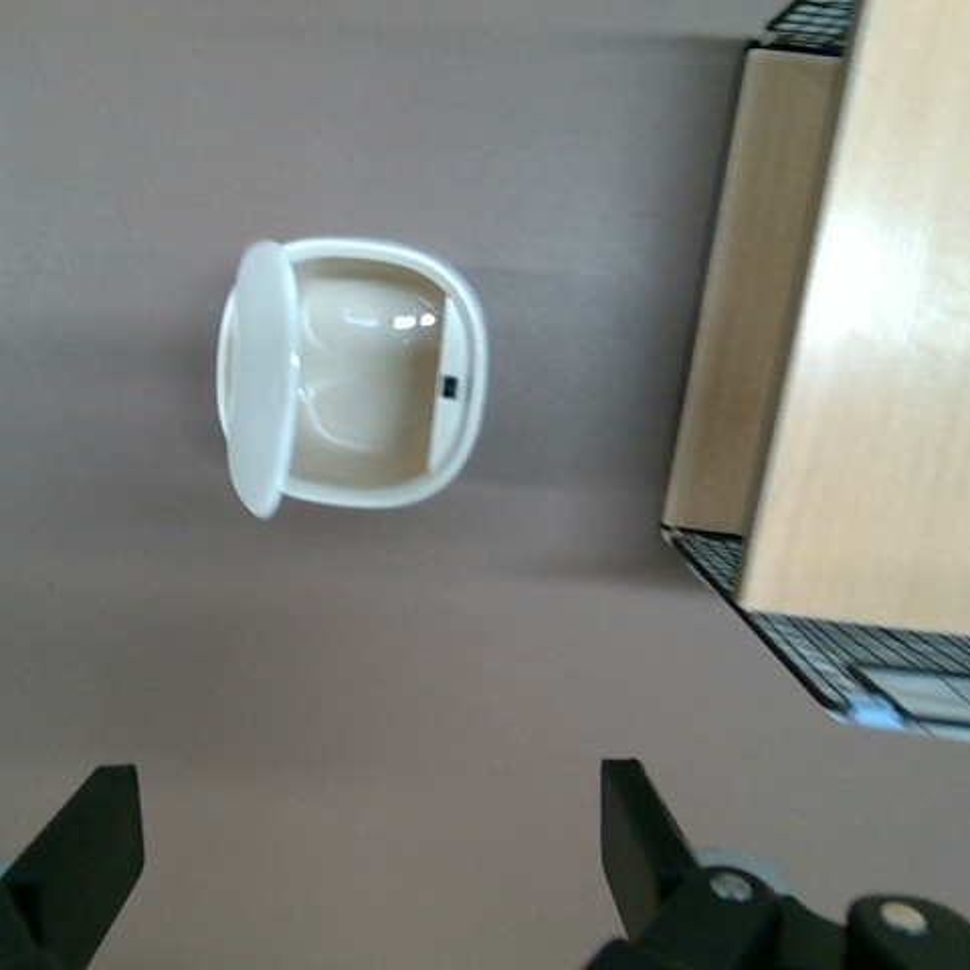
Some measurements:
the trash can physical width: 13.4 cm
